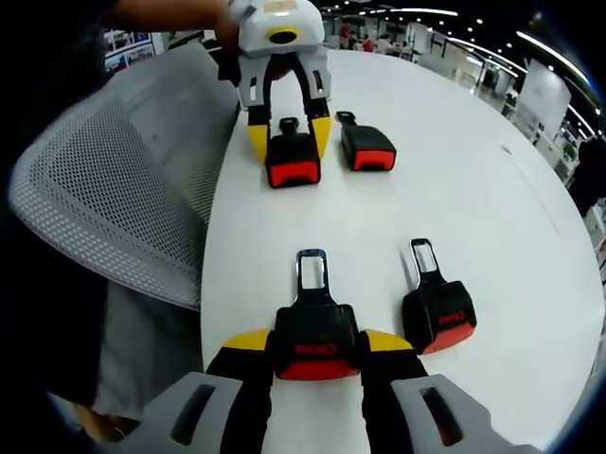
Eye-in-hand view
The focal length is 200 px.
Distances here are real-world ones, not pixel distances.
straight-line distance the spot at [414, 178] to the spot at [243, 217]: 0.192 meters
viewer distance to the spot at [295, 216]: 0.180 meters
the spot at [414, 178] depth estimate: 0.206 meters
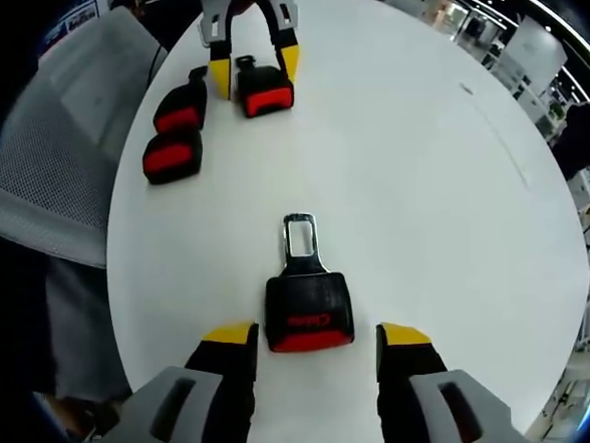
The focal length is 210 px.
straight-line distance the spot at [472, 244] to the spot at [128, 244]: 0.325 meters
viewer distance to the spot at [444, 223]: 0.166 meters
the spot at [204, 99] depth estimate: 0.181 meters
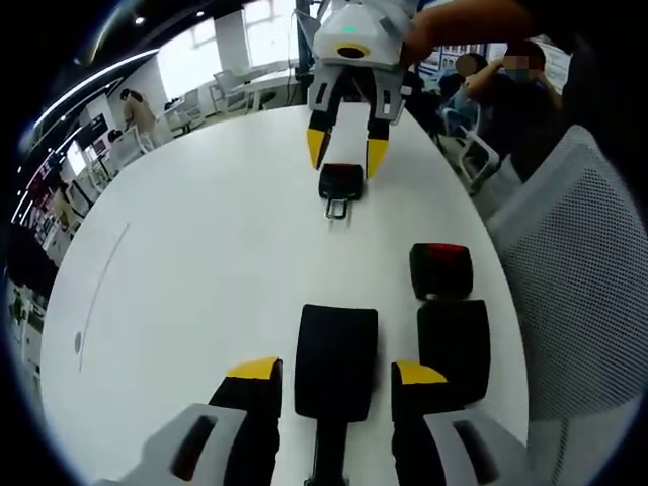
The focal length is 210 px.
straight-line distance the spot at [201, 211] to the spot at [211, 340]: 0.183 meters
viewer distance to the spot at [347, 326]: 0.133 meters
the spot at [465, 119] depth estimate: 1.056 meters
